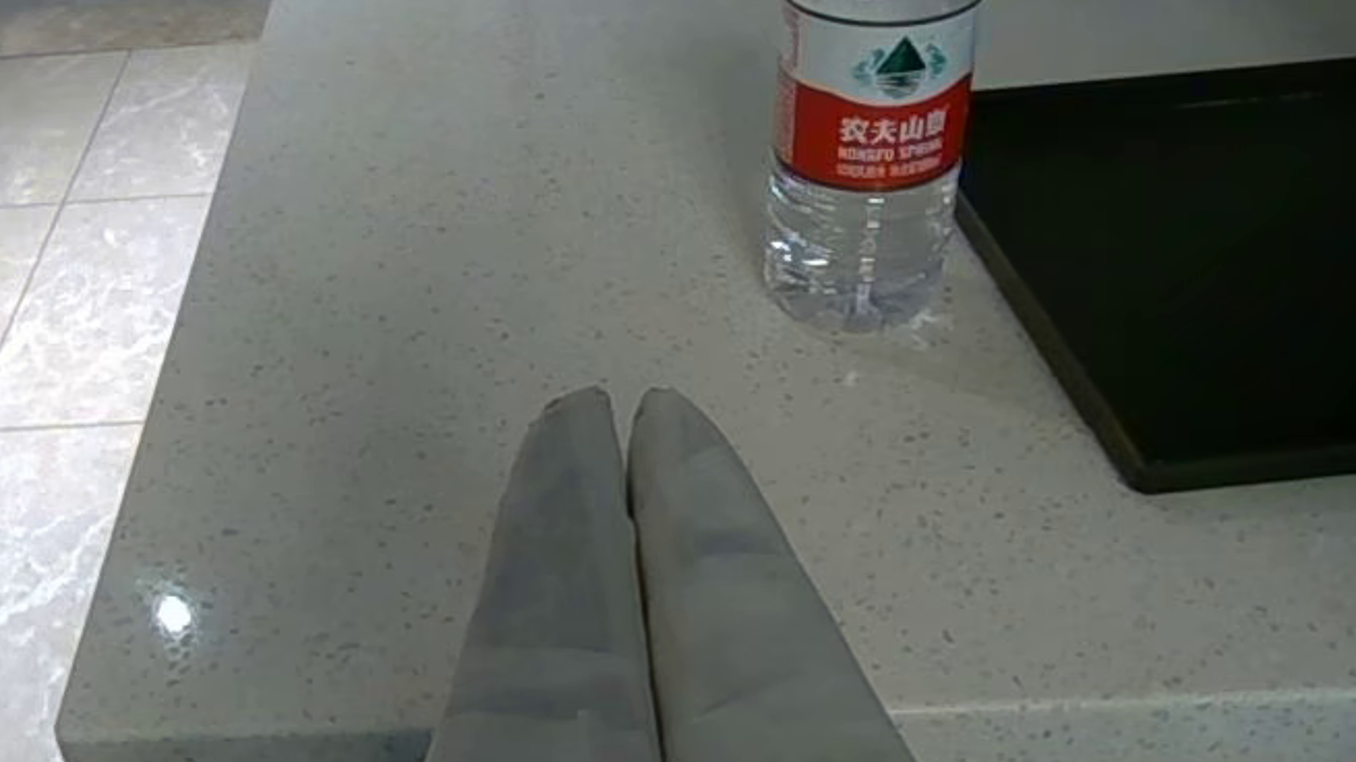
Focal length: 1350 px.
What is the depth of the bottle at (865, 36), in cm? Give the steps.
Actual size ≈ 6.0 cm
Opposite edges: (783, 30), (973, 44)
Apparent size = √((973 − 783)² + (44 − 30)²) = 191 px
Depth = focal length × actual size / apparent size = 1350 × 6.0 / 191 = 42.4 cm
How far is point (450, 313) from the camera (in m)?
0.527
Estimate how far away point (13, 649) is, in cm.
164.6
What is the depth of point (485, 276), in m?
0.546
